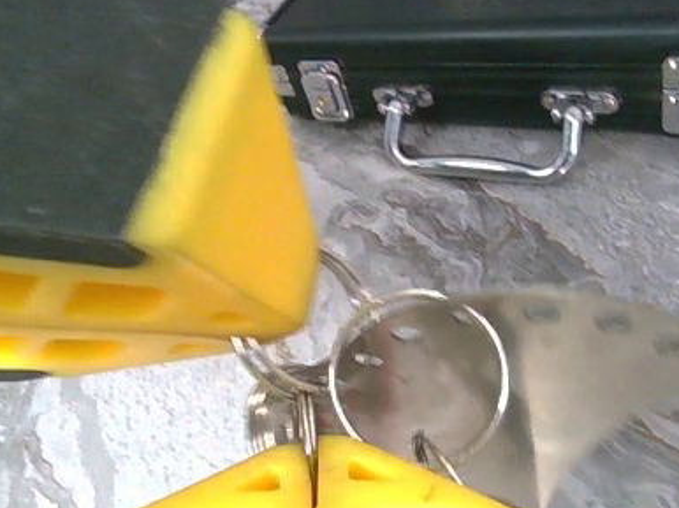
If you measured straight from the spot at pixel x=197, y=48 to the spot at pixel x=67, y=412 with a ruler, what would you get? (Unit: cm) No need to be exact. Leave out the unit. 30
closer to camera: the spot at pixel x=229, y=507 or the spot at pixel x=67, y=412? spot at pixel x=229, y=507
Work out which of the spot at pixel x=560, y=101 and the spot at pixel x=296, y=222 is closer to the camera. spot at pixel x=296, y=222
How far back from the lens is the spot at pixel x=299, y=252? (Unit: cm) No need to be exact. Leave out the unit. 9
